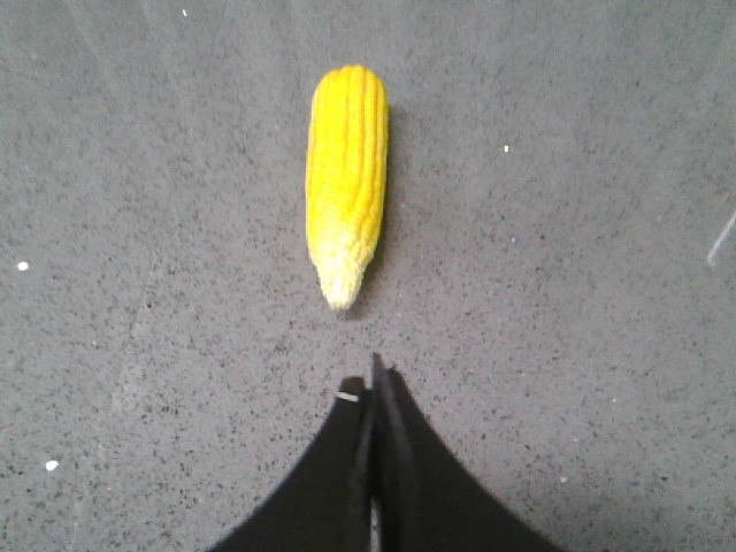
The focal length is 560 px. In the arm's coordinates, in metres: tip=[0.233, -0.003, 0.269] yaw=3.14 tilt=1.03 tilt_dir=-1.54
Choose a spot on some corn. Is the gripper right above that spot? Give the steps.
Corn: pixel (349, 131)
Where the gripper would land: below the image
Error right in the image ≈ -0.019 m
Error up in the image ≈ 0.228 m
Image right, in the arm's axes = (cos(yaw), sin(yaw)) = (cos(3.14), sin(3.14)) = (-1.000, 0.002)
Image up, in the arm's axes = (-sin(yaw), cos(yaw)) = (-0.002, -1.000)
Move = error right × image right + error up × image up = -0.019 × (-1.000, 0.002) + 0.228 × (-0.002, -1.000) = (0.019, -0.228) m
New position = tip + move = (0.233, -0.003) + (0.019, -0.228) = (0.252, -0.231) m
Length of the move = √(0.019² + (-0.228)²) = 0.229 m
Lined up (within 0.02 m)? 0.229 ≥ 0.02, so no
